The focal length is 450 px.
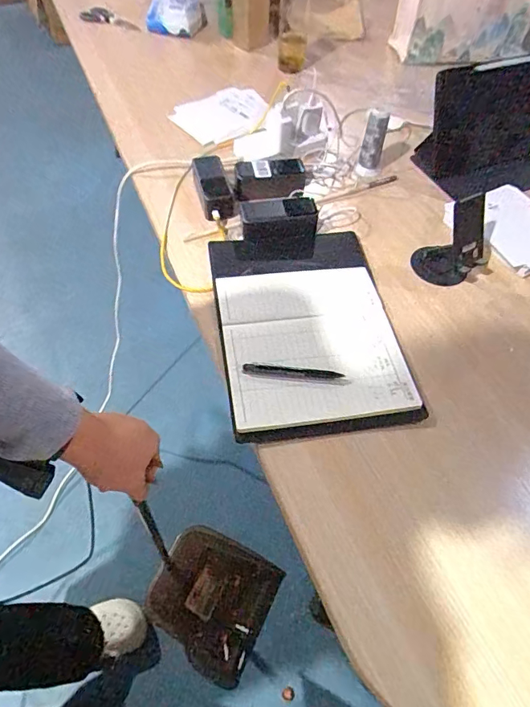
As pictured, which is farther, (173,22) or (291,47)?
(173,22)

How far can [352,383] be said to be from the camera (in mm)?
620

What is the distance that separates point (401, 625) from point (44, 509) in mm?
979

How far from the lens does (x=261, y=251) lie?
774mm

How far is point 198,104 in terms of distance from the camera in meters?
1.10

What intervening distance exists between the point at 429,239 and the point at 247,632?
39.43 inches

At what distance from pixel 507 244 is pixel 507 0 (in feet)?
2.73

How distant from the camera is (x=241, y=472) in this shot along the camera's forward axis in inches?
53.47

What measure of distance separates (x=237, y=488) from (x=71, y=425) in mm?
1005

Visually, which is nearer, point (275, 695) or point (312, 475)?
point (312, 475)

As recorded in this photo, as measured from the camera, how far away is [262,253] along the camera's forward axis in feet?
2.53

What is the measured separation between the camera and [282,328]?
678 millimetres

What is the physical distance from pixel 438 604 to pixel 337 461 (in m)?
0.18

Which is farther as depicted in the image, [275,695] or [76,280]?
[76,280]

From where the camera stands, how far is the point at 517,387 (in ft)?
2.15

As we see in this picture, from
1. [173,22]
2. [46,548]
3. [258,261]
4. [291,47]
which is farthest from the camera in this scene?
[173,22]

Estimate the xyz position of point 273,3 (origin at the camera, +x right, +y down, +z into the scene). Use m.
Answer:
(0.025, -1.037, 1.347)

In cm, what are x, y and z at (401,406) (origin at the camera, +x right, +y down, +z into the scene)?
(18.3, 7.0, 60.7)

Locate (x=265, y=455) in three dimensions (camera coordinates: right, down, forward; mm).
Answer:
(0, 127, 562)

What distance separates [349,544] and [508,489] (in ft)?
0.72

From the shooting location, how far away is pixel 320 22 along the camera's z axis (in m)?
1.45

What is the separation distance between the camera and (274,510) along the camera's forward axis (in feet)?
4.29

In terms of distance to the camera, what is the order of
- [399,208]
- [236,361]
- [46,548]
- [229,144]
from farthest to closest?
[46,548] > [229,144] > [399,208] > [236,361]
